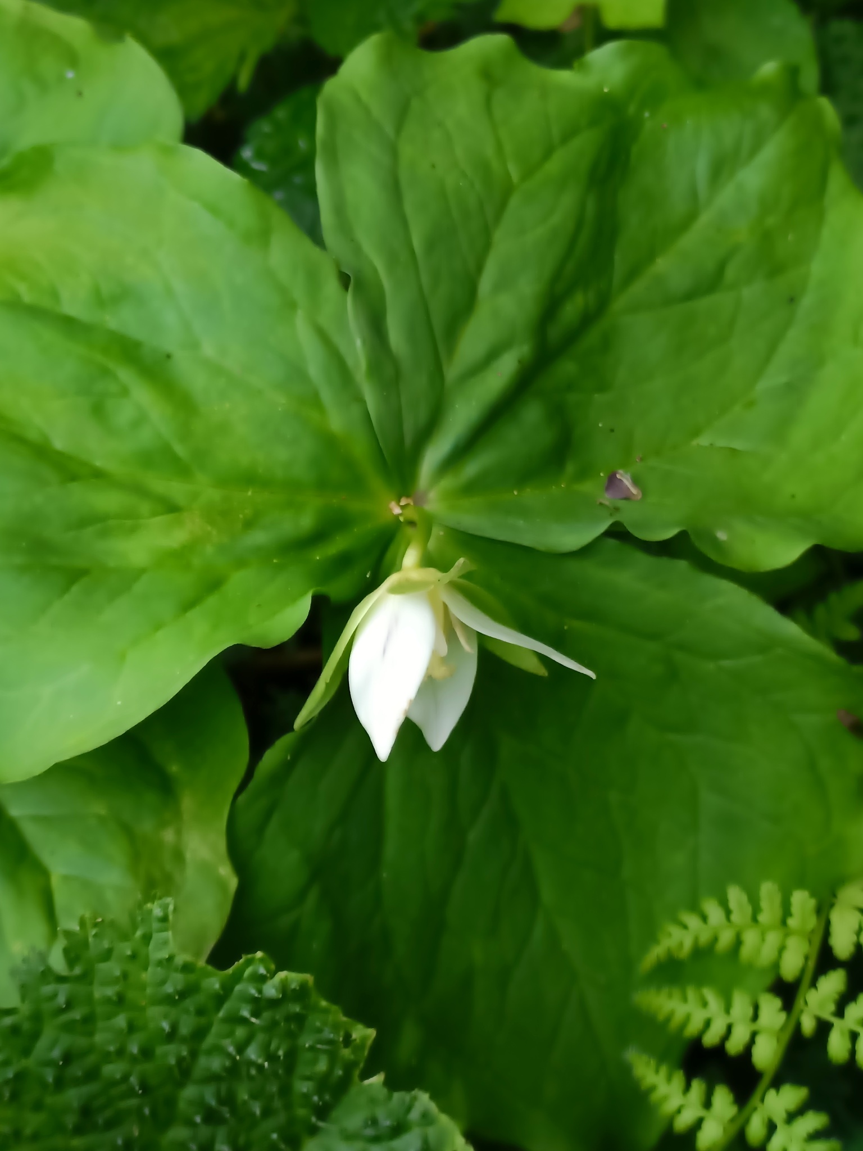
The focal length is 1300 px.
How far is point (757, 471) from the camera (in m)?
0.230
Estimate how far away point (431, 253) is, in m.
0.222
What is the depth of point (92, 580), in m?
0.208
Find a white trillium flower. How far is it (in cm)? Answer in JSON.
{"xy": [417, 656], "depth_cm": 19.2}
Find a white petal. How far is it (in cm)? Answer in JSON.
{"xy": [390, 664], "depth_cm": 19.3}
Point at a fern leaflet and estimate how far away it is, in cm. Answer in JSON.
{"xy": [744, 930], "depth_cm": 22.5}
